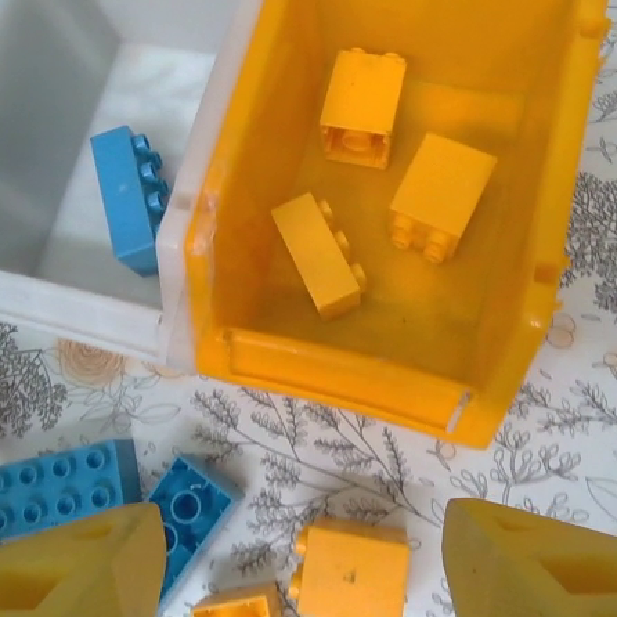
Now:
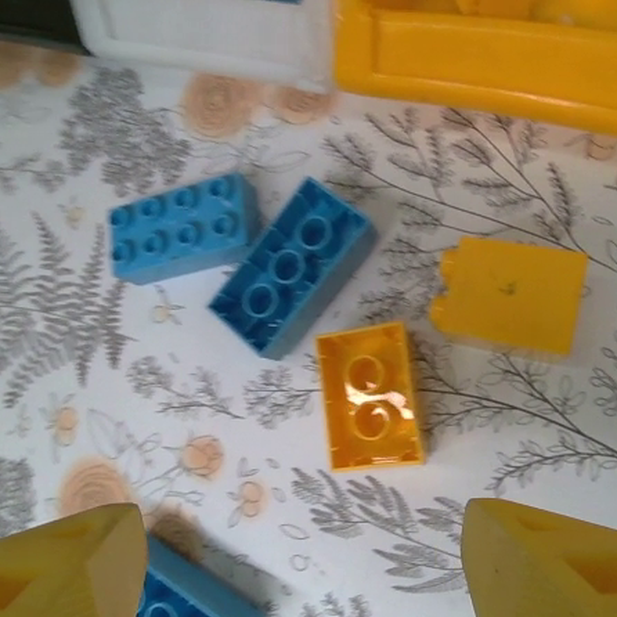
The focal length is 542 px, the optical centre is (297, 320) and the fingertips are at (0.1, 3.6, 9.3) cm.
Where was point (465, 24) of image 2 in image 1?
[304, 349]
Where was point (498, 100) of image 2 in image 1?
[335, 401]
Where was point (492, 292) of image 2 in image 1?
[337, 579]
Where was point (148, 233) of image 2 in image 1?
[26, 500]
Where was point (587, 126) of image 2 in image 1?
[405, 427]
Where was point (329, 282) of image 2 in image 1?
[203, 550]
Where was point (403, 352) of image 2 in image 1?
out of view
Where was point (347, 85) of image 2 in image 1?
[209, 376]
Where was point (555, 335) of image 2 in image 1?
out of view
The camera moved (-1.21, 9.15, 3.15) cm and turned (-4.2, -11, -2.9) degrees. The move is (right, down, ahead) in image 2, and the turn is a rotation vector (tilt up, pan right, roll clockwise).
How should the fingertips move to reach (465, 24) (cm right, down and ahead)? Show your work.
In image 1: (304, 349)
Lens distortion: small
With the camera's turn undone = (304, 349) rotated by (4.2, 11, 2.9) degrees = (409, 312)
Shift in y = 312 - 24 = 288 px
Pixels from centre = 312 - 320 = -8 px
Depth = (focal length * move down - pixels from centre * move ahead) / shift = (542 * 9.15 - (-8) * 3.15) / 288 = (4959.3 - (-25.2)) / 288 = 4984.5 / 288 = 17.3 cm
Right of the camera: about 5.4 cm
Down from the camera: about -9.6 cm
From the fingertips = (right, down, depth) - fingertips = (5.4, -9.6, 17.3) - (0.1, 3.6, 9.3) = (5.3, -13.2, 8.0) cm
Between the fingers? no
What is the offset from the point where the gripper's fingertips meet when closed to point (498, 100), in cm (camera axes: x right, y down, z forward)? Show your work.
In image 1: (335, 401)
Lens distortion: small
With the camera's turn undone = (335, 401) rotated by (4.2, 11, 2.9) degrees = (438, 367)
Shift in y = 367 - 100 = 267 px
Pixels from centre = 367 - 320 = 47 px
Depth = (focal length * move down - pixels from centre * move ahead) / shift = (542 * 9.15 - 47 * 3.15) / 267 = (4959.3 - 148.05) / 267 = 4811.25 / 267 = 18.0 cm
Right of the camera: about 6.8 cm
Down from the camera: about -7.4 cm
From the fingertips = (right, down, depth) - fingertips = (6.8, -7.4, 18.0) - (0.1, 3.6, 9.3) = (6.7, -11.0, 8.7) cm
Between the fingers? no
